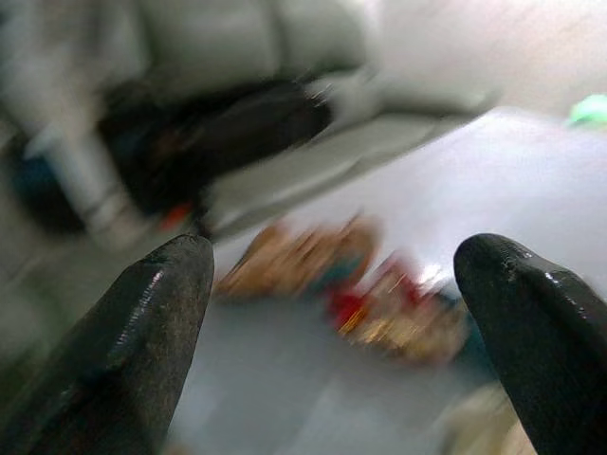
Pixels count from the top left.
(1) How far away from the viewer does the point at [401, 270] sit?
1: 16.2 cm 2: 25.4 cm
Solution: 2
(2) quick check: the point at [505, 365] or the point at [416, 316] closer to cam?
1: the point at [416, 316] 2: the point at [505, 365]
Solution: 2
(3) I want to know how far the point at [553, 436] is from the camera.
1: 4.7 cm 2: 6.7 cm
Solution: 2
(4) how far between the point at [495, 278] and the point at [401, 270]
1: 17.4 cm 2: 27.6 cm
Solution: 1
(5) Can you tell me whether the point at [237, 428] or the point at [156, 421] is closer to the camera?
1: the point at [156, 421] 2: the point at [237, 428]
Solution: 1
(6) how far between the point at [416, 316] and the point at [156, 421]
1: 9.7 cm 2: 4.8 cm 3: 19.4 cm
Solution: 3
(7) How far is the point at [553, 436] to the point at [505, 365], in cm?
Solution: 1.6 cm
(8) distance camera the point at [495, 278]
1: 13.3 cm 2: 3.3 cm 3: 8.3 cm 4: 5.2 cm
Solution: 3
